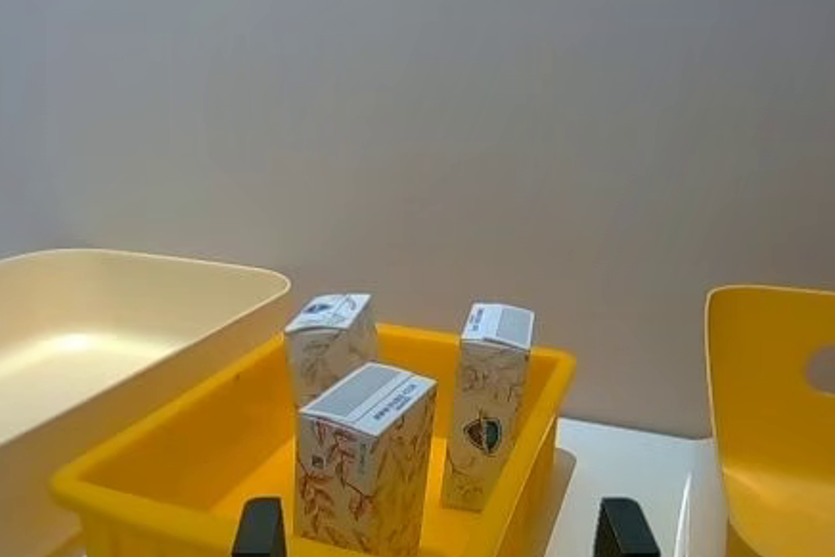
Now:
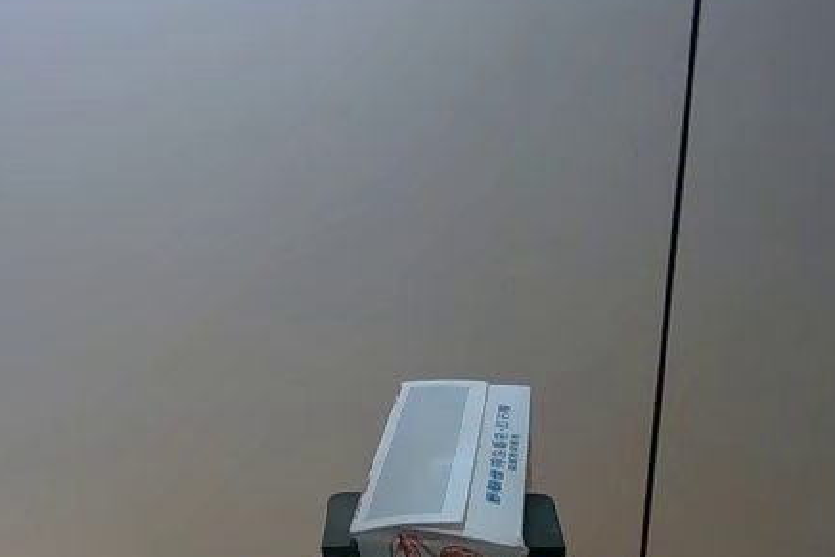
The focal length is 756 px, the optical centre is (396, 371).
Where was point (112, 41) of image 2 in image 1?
out of view
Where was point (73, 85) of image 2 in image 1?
out of view
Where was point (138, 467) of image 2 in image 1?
[372, 114]
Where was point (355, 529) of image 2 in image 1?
moved
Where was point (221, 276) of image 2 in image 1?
out of view
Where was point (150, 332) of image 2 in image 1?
out of view
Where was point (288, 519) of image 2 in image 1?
[521, 162]
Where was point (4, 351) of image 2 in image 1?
out of view
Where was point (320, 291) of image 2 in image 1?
out of view
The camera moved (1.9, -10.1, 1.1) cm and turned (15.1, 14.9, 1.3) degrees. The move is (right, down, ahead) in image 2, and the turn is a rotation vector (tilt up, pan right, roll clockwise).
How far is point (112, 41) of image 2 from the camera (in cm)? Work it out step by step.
Match in image 1: out of view, so can't triangulate
Depth by eye ≈ 48.0 cm
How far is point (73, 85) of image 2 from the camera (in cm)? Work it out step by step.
Match in image 1: out of view, so can't triangulate
Depth by eye ≈ 48.5 cm
